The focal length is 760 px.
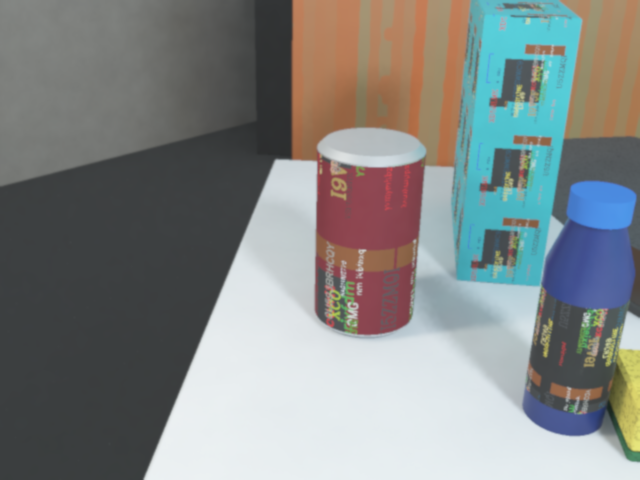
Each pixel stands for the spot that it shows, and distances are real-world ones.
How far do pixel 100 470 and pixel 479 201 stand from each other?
1117 millimetres

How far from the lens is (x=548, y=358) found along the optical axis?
1.278 ft

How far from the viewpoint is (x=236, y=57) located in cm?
337.7

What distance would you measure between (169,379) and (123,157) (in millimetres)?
1592

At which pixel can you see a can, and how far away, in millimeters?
(367, 230), 448 millimeters

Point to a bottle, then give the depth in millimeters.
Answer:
(581,312), 370 millimeters

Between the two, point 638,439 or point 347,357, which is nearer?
point 638,439

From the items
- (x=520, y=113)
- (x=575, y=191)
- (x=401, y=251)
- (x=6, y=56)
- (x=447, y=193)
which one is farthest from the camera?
(x=6, y=56)

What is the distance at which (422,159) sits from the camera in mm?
448

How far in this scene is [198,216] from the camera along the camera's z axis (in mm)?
2516

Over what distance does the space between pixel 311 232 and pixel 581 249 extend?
301 millimetres

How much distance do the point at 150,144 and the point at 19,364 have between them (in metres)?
1.61

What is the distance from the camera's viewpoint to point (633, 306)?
0.51 metres

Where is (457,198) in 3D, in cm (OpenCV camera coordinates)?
(11.2, -3.4, 61.3)

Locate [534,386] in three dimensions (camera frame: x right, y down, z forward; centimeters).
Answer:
(11.4, 7.8, 40.3)

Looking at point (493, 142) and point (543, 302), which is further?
point (493, 142)

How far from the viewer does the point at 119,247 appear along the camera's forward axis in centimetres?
228.7

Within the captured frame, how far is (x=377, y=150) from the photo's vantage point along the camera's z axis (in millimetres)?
443

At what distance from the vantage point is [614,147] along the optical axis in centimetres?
86.6
